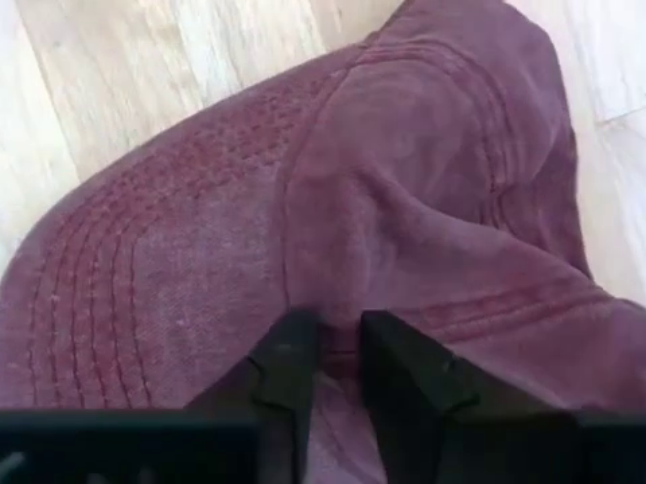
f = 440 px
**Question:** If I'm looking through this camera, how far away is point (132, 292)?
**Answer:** Point (132, 292) sits about 10.7 cm away.

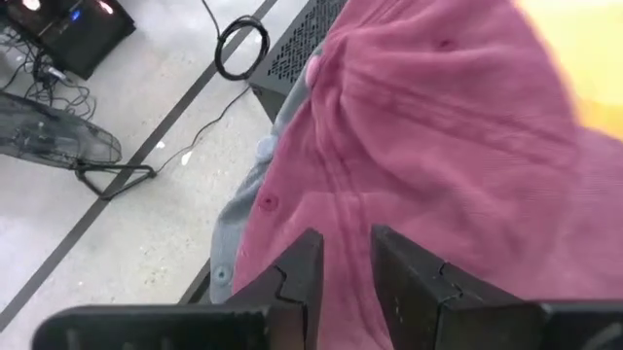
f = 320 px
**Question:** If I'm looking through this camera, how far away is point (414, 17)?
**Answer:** Point (414, 17) sits about 15.8 cm away.

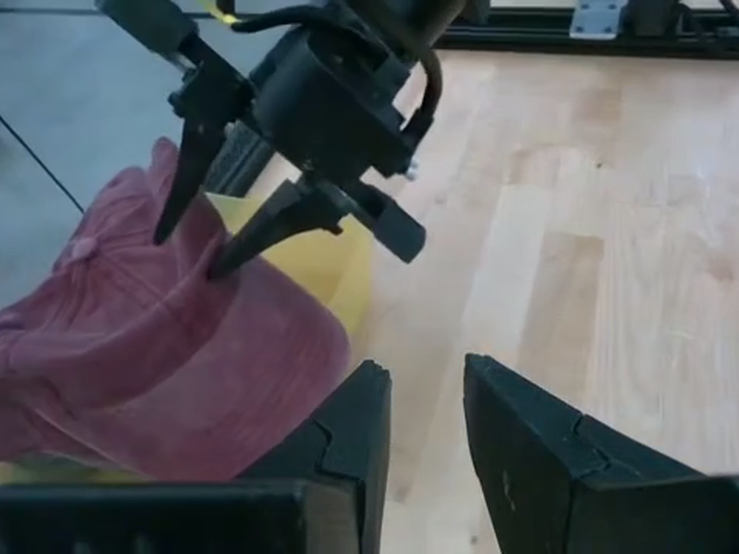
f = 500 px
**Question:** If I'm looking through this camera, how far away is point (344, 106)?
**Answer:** Point (344, 106) sits about 20.1 cm away.

